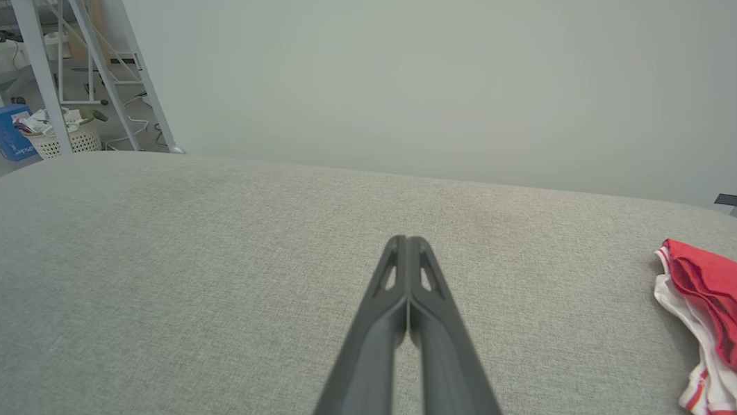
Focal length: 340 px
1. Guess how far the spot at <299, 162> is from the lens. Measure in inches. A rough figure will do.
31 in
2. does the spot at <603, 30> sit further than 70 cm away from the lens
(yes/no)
No
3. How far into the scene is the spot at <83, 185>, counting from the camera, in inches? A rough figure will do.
18 in
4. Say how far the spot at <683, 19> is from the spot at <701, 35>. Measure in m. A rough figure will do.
0.04 m
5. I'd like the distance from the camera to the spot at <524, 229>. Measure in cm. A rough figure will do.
35 cm
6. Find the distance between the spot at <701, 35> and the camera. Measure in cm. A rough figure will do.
43 cm
